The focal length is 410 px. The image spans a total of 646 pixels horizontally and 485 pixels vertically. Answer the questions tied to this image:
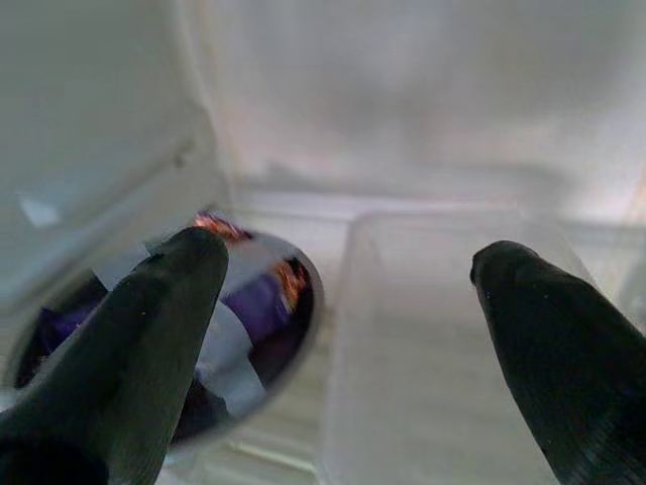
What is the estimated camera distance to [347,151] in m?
0.352

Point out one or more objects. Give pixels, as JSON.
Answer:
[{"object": "bowl", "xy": [226, 333]}, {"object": "clear tray", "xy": [444, 344]}]

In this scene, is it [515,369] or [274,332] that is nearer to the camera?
[515,369]

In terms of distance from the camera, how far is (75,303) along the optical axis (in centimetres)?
21.9

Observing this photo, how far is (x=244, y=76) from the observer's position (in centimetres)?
34.7

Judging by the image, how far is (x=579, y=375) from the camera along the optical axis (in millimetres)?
64

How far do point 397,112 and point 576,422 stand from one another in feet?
0.922

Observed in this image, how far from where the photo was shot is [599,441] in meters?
0.060

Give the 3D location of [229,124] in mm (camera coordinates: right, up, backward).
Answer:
(-86, 105, -376)

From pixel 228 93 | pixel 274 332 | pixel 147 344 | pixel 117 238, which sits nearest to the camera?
pixel 147 344

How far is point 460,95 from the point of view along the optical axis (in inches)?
11.56

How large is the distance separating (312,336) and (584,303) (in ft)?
0.458

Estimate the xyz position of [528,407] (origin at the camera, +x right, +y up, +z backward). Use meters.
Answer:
(0.038, -0.031, -0.075)

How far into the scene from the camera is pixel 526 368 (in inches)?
2.93

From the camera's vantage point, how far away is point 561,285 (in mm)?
73

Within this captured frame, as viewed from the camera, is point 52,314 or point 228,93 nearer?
point 52,314

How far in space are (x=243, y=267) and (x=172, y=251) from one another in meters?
0.133

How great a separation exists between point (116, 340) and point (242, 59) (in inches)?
12.78
